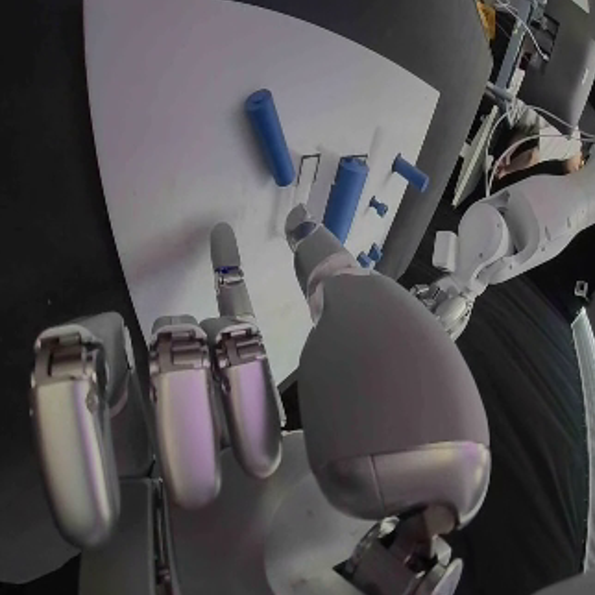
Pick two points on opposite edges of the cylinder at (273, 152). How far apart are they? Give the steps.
Physical span: about 5.0 cm
Opposite edges: (255, 93), (284, 186)
Apparent span = sqrt((284 - 255)^2 + (186 - 93)^2) = 97 px
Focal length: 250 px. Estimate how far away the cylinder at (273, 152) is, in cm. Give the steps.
Distance from the camera = focal length * physical span / apparent span = 250 * 5.0 / 97 = 12.9 cm
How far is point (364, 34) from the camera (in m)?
0.14
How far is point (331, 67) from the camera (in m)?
0.14
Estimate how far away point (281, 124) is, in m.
0.14
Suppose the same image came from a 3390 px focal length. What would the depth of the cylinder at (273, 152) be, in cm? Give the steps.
Distance from the camera = focal length * physical span / apparent span = 3390 * 5.0 / 97 = 174.7 cm
